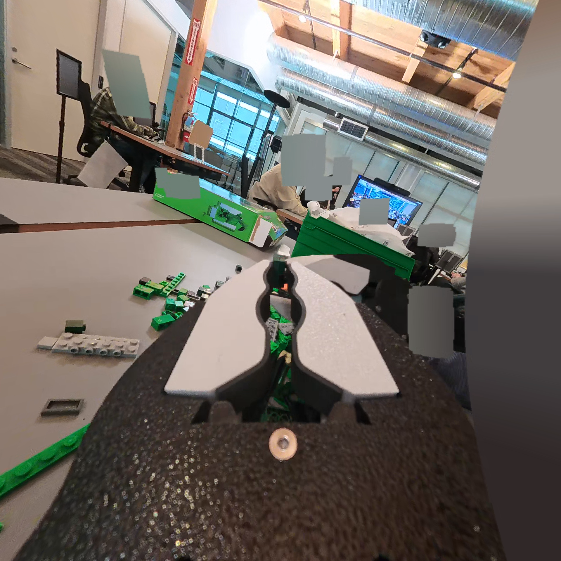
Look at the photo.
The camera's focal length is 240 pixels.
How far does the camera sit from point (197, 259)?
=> 0.377 metres
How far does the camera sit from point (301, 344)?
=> 0.077 metres
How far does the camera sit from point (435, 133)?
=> 4.536 metres
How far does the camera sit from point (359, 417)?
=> 0.060 metres
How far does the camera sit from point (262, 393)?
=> 0.077 metres
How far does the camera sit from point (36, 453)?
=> 0.109 metres
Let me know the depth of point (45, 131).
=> 2.994 metres
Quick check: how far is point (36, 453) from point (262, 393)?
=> 0.120 metres
